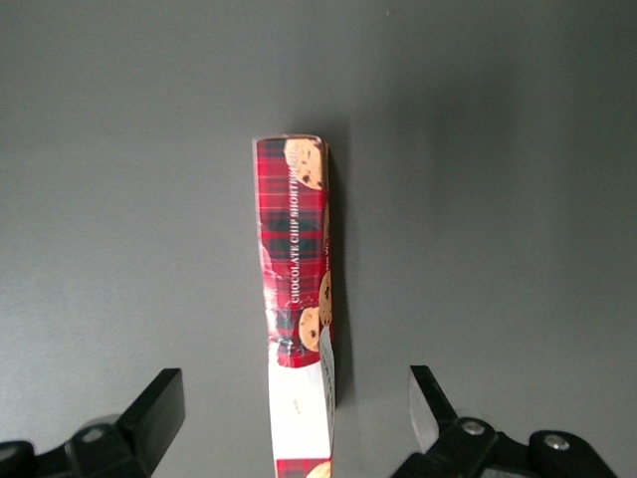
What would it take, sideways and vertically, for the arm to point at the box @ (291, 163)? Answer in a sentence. Move 0.2 inches to the left and 3.5 inches up.
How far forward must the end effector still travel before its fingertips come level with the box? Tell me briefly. Looks like 3.1 inches.
